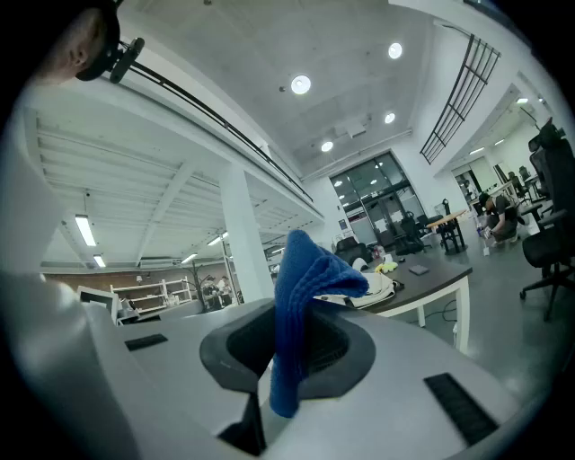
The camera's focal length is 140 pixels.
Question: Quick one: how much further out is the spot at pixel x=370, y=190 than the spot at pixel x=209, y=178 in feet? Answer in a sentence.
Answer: My estimate is 12.6 feet.

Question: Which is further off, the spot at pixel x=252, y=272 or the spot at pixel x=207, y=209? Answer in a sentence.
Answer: I think the spot at pixel x=207, y=209.

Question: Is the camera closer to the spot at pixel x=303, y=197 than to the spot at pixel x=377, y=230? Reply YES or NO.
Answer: YES

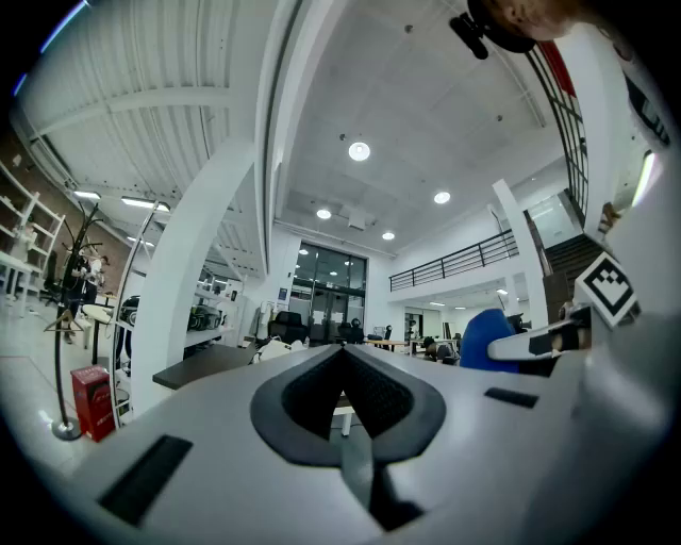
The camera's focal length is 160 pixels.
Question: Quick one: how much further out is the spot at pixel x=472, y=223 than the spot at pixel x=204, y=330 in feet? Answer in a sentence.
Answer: My estimate is 10.2 feet.

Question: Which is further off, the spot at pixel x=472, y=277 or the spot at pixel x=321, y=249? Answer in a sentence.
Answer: I think the spot at pixel x=321, y=249.

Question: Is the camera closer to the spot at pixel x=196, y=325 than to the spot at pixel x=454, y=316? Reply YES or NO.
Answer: YES

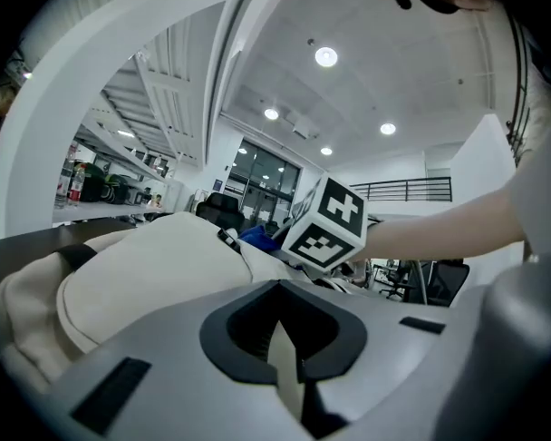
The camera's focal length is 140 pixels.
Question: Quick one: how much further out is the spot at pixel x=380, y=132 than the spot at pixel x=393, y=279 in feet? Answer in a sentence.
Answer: My estimate is 5.6 feet.

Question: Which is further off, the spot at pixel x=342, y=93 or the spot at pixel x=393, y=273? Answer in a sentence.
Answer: I think the spot at pixel x=342, y=93.

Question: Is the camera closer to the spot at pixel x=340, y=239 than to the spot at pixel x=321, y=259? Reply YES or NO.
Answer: YES

